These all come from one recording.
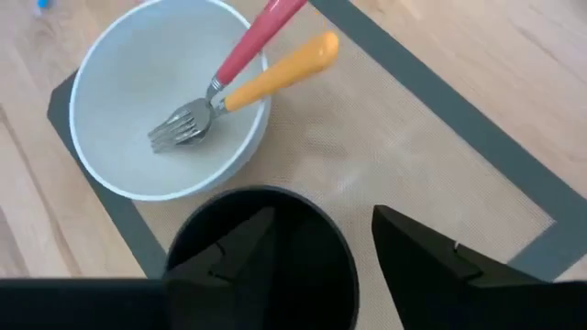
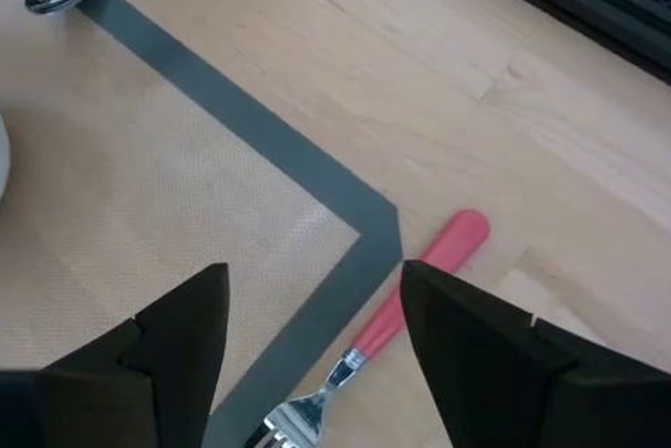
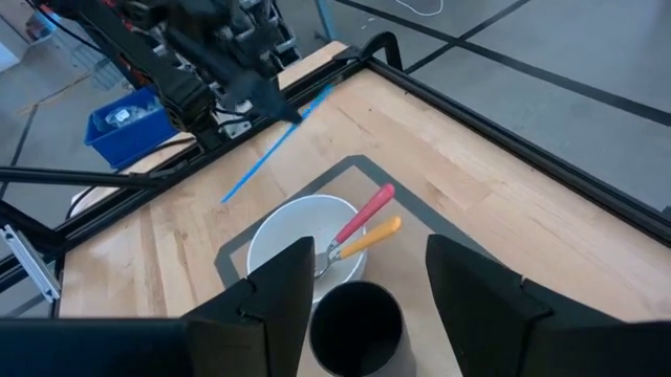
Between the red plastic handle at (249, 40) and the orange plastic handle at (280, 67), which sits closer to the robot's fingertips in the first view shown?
The orange plastic handle.

